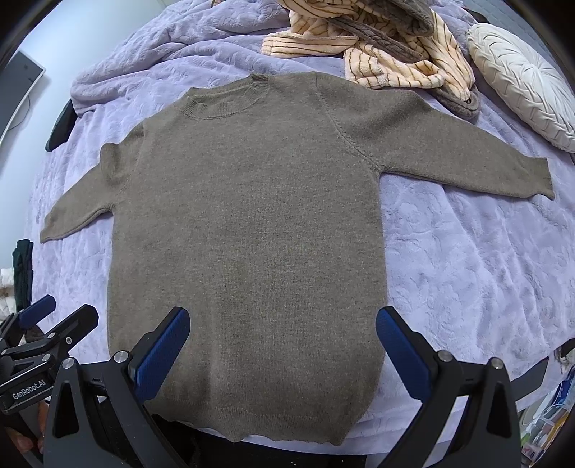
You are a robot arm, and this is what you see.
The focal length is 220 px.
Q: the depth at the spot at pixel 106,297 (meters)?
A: 0.250
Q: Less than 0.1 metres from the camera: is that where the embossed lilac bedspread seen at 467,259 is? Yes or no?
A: No
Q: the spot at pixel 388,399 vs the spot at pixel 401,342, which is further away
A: spot at pixel 388,399
